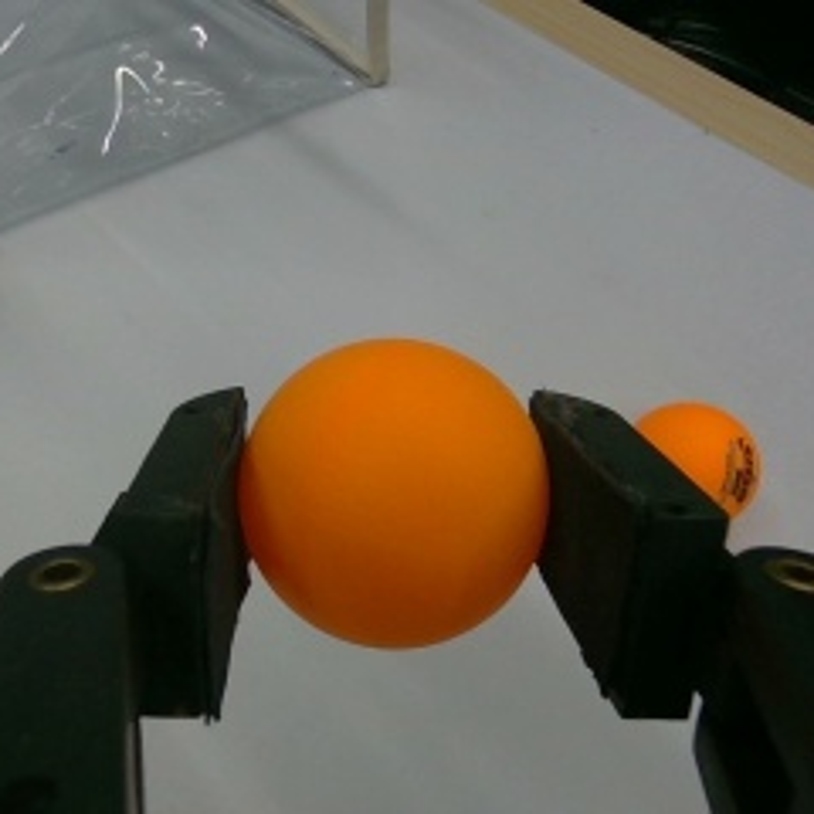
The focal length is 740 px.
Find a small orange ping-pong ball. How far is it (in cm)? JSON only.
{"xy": [696, 432], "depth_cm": 21.4}
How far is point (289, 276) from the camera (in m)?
0.29
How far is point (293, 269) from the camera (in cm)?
29.3
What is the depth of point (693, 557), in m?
0.07
